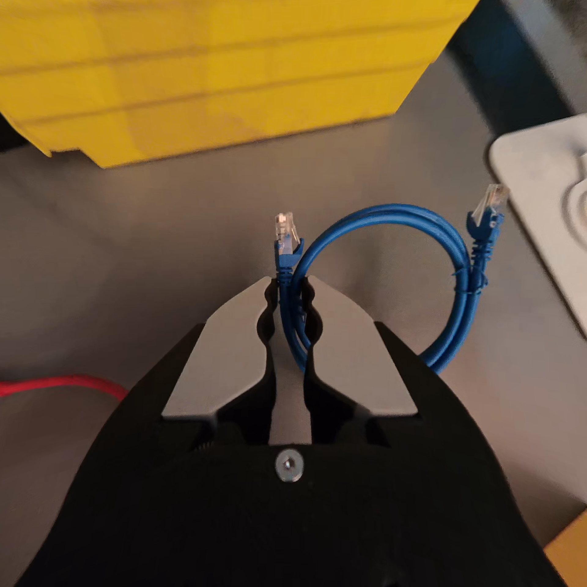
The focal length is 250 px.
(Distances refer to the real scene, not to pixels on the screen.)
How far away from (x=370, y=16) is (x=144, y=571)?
9.33 inches

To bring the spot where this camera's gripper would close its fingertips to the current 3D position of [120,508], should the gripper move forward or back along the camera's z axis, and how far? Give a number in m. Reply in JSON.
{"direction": "back", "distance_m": 0.101}

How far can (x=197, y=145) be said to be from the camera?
0.199 m

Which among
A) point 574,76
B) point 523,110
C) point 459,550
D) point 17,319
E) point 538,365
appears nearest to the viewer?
point 459,550

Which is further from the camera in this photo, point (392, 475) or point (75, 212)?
point (75, 212)

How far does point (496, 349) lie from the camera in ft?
0.675

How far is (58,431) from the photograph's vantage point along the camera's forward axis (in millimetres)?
155

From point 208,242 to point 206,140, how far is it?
8.2 centimetres

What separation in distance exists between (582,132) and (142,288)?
1.516ft

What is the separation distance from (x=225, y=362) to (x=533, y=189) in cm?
32.8

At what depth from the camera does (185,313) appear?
180 millimetres

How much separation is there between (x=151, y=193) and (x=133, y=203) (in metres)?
0.016

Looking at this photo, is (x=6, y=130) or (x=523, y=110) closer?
(x=6, y=130)

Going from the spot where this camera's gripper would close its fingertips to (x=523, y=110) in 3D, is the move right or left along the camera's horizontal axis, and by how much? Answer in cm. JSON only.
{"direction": "right", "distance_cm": 25.0}

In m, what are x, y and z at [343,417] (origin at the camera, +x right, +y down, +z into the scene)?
(0.014, 0.034, 0.068)

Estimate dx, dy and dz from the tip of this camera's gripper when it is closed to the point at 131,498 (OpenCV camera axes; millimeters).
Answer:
(-28, 45, -99)

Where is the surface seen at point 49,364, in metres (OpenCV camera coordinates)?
(-0.160, 0.046, 0.162)

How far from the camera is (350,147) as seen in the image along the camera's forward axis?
0.750 feet

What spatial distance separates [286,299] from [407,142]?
8.47 inches

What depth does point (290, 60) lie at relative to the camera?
15.4 centimetres

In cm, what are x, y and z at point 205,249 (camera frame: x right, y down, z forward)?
(-6.9, -3.4, 19.2)

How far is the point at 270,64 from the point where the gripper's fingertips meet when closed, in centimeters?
13.5

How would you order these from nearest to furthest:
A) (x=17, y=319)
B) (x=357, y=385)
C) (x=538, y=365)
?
(x=357, y=385)
(x=17, y=319)
(x=538, y=365)

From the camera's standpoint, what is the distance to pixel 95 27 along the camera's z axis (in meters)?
0.110

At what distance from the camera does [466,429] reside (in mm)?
60

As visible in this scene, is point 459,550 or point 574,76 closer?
point 459,550

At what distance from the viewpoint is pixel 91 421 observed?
0.518ft
